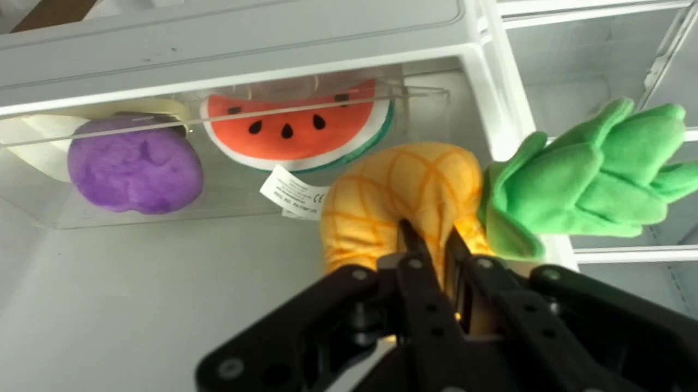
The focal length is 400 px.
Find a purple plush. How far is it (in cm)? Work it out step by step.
Location: (136, 168)
Endpoints: (130, 132), (140, 211)
Size in the image = √((140 − 130)² + (211 − 132)²) = 80 px
Physical size ≈ 5.3 cm
Distance from the camera = focal length × physical size ÷ size in the image = 400 × 5.3 ÷ 80 = 26.5 cm
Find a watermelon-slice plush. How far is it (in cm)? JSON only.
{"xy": [294, 133], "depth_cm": 27.2}
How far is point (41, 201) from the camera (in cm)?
36.2
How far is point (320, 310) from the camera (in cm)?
10.3
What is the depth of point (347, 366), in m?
0.116
